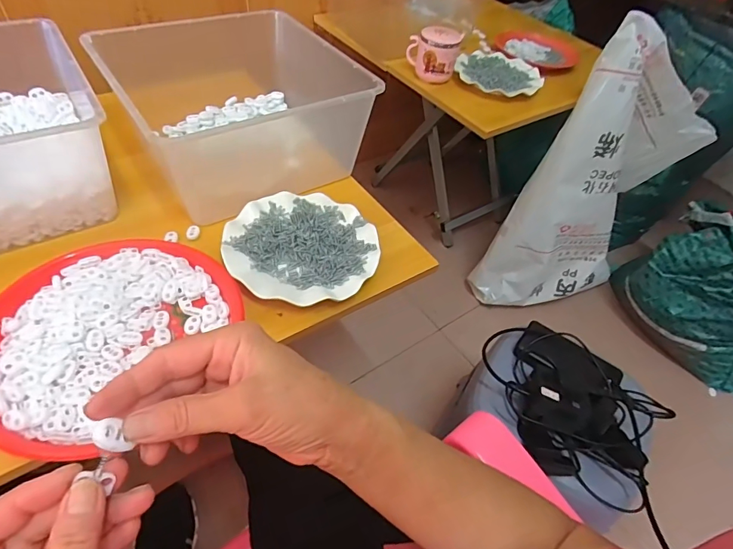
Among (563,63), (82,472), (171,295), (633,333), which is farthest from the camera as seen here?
(633,333)

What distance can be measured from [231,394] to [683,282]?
1036 mm

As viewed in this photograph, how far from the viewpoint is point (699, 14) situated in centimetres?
85.8

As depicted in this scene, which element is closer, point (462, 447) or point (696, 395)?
point (462, 447)

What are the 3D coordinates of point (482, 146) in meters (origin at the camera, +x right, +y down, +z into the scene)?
(0.320, -0.355, 1.206)

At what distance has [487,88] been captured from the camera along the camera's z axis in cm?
83.1

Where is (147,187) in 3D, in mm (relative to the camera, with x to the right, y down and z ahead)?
(-288, -114, 571)

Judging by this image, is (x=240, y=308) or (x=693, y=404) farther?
(x=693, y=404)

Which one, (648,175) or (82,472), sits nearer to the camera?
(82,472)

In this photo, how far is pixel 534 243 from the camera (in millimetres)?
967

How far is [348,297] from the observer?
0.483m

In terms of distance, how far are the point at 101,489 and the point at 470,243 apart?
1166mm

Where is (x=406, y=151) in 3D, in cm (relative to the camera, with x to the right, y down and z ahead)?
(10.9, -33.6, 119.4)

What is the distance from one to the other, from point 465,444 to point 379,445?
0.189 m

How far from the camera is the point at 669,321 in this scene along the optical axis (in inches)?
38.54

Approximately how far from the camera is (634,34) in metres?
0.711

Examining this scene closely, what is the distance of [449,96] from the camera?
832 mm

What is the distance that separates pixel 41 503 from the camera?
19.5 centimetres

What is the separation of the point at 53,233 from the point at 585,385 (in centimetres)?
72.1

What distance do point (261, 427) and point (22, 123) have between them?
604mm

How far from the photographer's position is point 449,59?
0.818 m

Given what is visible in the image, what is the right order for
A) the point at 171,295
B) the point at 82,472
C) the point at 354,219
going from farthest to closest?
1. the point at 354,219
2. the point at 171,295
3. the point at 82,472

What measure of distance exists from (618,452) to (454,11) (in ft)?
3.237
